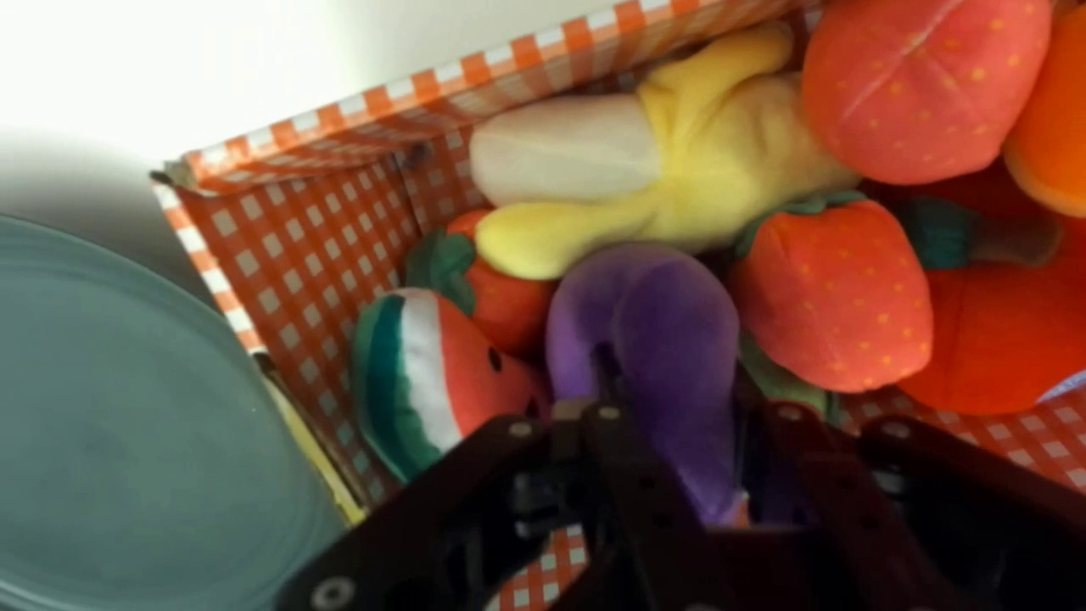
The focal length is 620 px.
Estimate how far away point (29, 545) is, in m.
0.302
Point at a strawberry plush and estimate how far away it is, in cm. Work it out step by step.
Position in the image: (835, 297)
Edge pixels: (799, 215), (870, 389)
Span in pixels = sqrt((870 - 799)^2 + (389 - 215)^2) = 188 px
Physical span: about 5.7 cm
Distance from the camera = focal length * physical span / span in pixels = 620 * 5.7 / 188 = 18.8 cm
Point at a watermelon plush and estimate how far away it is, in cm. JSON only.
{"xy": [432, 372], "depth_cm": 17.2}
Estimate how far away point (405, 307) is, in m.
0.175
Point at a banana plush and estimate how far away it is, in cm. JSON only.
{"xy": [721, 161], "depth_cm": 18.6}
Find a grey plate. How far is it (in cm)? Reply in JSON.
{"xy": [144, 423], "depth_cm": 27.9}
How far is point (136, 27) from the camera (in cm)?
21.3
